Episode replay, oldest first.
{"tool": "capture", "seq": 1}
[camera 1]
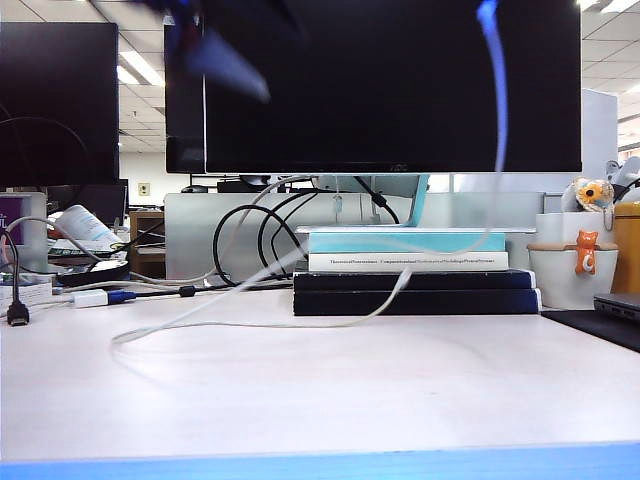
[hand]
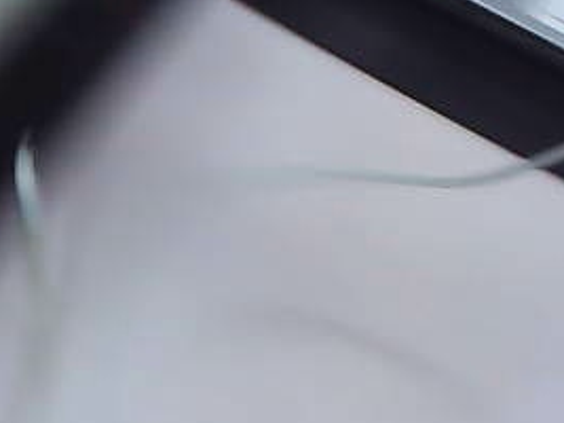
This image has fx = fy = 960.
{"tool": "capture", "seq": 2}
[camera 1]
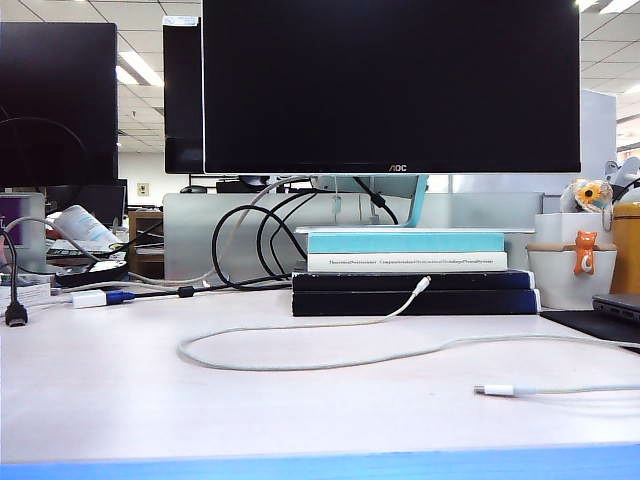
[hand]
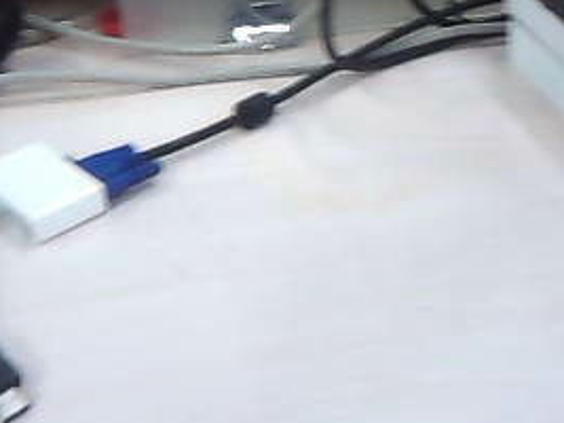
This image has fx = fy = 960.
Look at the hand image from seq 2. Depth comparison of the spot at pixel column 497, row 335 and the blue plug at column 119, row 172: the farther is the blue plug at column 119, row 172.
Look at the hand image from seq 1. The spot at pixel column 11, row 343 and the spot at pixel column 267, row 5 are 20.7 centimeters apart.
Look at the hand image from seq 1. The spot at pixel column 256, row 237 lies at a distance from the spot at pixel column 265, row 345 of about 4.9 centimeters.
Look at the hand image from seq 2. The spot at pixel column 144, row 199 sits 46.0 centimeters from the camera.
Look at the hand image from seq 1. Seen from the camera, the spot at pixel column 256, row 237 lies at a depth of 41.2 centimeters.
